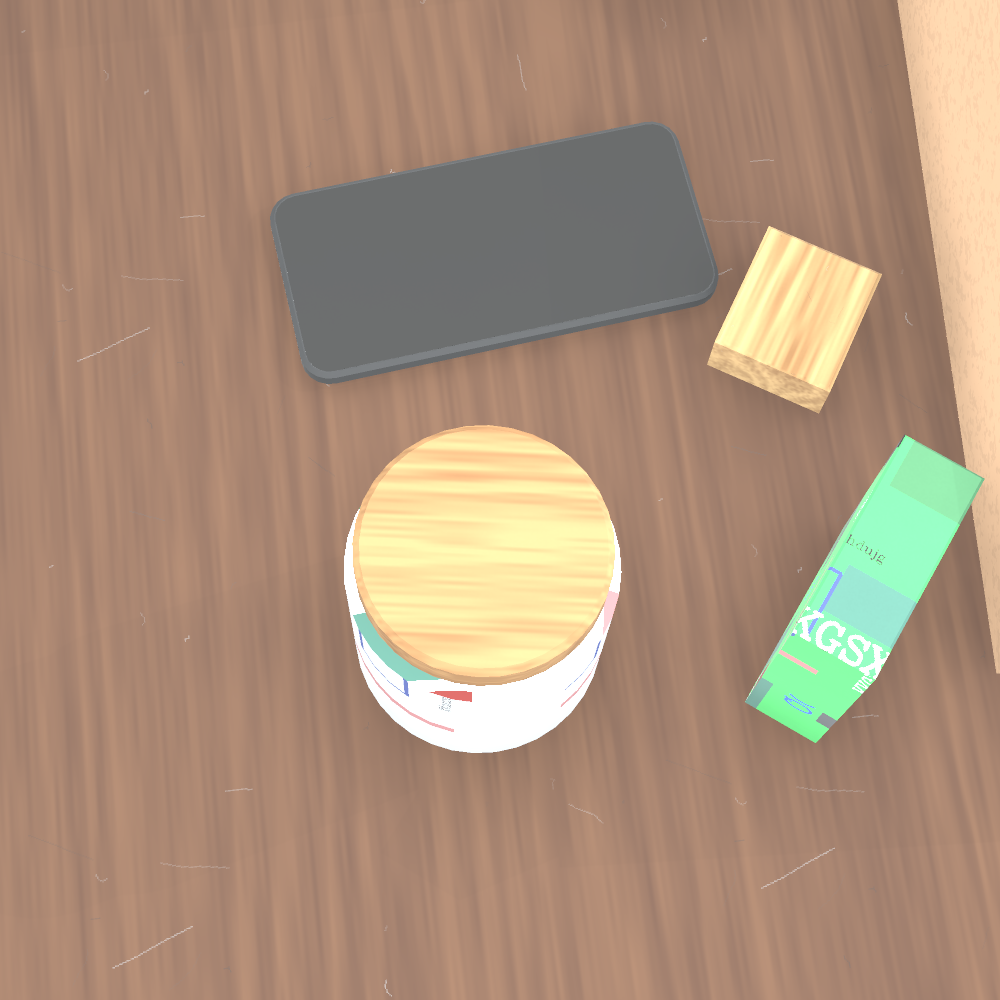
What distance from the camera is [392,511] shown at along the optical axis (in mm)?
541

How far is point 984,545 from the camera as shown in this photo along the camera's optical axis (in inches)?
25.28

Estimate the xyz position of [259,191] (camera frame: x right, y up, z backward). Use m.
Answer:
(-0.086, 0.111, -0.685)

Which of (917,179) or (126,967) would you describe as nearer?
(126,967)

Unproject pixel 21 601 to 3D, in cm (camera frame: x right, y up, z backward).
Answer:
(-15.9, -3.4, -63.5)

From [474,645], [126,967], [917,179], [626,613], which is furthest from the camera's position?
[917,179]

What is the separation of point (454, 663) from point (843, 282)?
21.8 cm

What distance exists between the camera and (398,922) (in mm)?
605

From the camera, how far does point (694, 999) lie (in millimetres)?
600

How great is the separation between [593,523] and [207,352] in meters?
0.187

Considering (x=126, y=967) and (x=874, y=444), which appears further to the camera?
(x=874, y=444)

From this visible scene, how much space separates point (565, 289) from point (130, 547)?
0.571 ft

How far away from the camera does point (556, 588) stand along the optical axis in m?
0.535

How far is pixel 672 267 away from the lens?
67.1cm

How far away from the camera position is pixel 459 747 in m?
0.611

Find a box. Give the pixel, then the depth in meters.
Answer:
[865,590], 0.546 meters

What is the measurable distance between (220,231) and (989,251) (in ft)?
0.871

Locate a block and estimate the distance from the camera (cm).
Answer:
[794, 319], 65.0 cm

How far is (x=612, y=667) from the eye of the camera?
2.077ft
